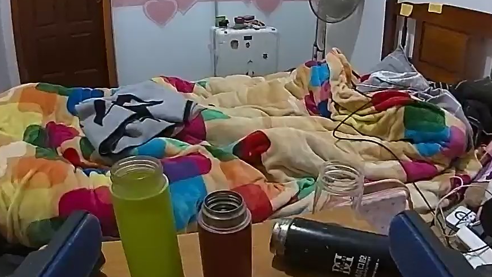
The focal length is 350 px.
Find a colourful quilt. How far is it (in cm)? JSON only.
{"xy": [190, 134], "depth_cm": 94.4}
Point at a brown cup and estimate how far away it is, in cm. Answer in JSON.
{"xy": [225, 242], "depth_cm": 35.3}
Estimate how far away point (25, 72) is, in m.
2.558
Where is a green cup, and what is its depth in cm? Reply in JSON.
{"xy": [148, 230], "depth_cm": 32.4}
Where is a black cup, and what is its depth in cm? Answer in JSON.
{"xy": [336, 254], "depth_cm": 39.1}
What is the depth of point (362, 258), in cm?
37.8
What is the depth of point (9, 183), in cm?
58.5
